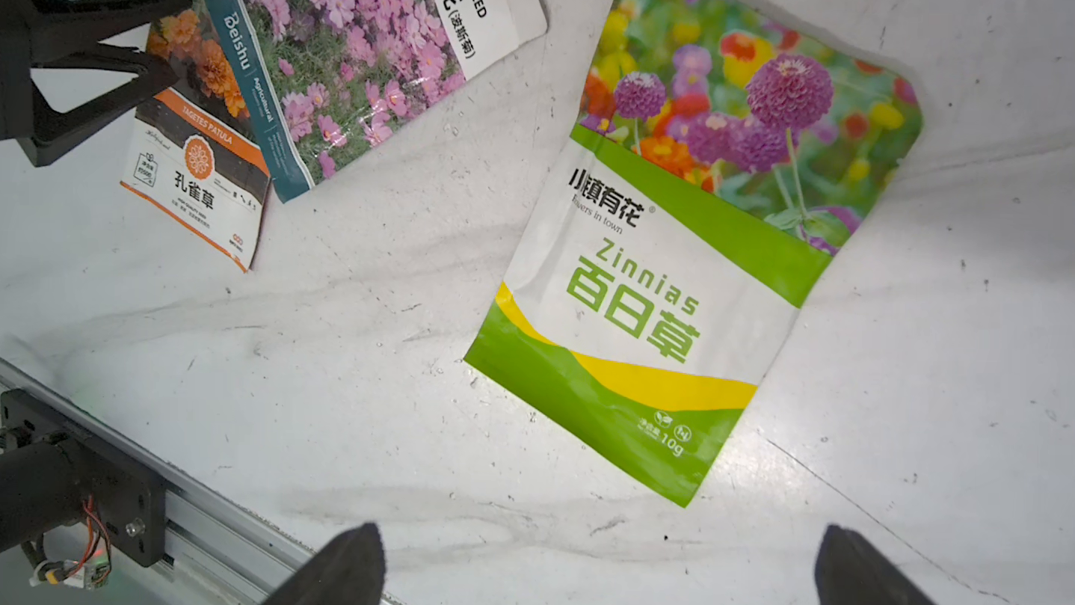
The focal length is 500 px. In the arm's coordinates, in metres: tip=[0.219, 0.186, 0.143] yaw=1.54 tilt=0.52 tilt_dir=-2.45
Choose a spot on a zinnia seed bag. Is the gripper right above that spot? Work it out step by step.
Zinnia seed bag: pixel (744, 135)
Where the gripper would land: (709, 377)
Gap right in the picture ≈ 0.012 m
Gap up in the picture ≈ 0.091 m
Picture right, in the arm's axes = (cos(yaw), sin(yaw)) = (cos(1.54), sin(1.54)) = (0.031, 1.000)
Picture up, in the arm's axes = (-sin(yaw), cos(yaw)) = (-1.000, 0.031)
Move = gap right * picture right + gap up * picture up = 0.012 * (0.031, 1.000) + 0.091 * (-1.000, 0.031) = (-0.091, 0.015) m
Target = tip + move = (0.219, 0.186) + (-0.091, 0.015) = (0.128, 0.201) m
Distance to move = sqrt((-0.091)^2 + 0.015^2) = 0.092 m
Lined up (within 0.02 m)? 0.092 >= 0.02, so no
